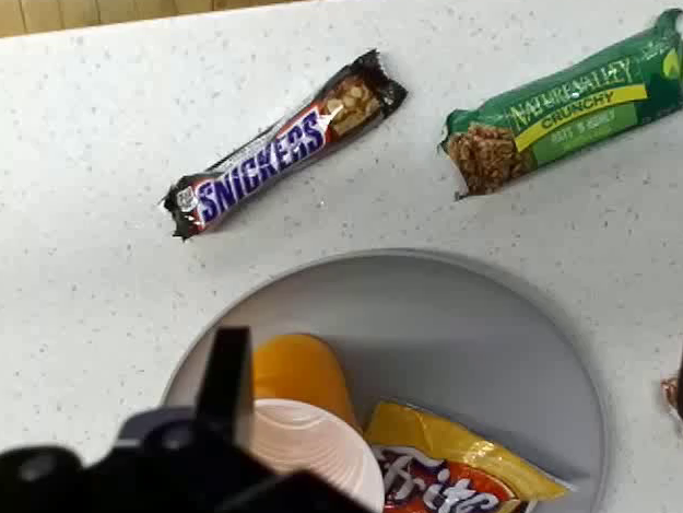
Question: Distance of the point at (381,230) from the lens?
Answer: 17.2 inches

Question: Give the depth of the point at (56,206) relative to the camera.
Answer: 16.7 inches

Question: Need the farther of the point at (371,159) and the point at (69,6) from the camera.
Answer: the point at (69,6)

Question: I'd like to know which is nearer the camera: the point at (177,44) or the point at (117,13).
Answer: the point at (177,44)

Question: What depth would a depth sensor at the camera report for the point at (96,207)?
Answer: 16.8 inches

